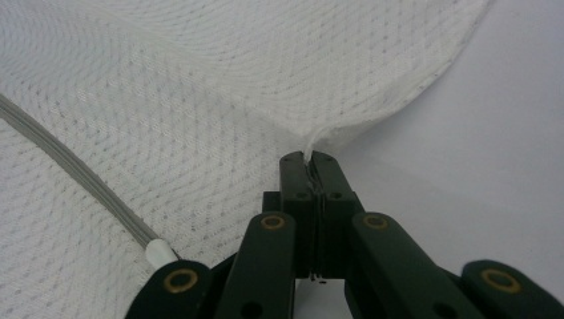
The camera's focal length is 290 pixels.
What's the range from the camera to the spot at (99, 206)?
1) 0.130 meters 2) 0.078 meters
1

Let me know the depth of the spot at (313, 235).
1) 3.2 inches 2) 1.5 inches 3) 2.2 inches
1

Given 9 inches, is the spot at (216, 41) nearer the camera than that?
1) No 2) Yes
2

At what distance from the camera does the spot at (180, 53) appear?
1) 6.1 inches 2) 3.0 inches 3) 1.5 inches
1

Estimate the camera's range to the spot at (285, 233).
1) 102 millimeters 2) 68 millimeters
2

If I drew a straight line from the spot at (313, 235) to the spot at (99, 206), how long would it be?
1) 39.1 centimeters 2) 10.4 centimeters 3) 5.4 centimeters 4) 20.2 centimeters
2

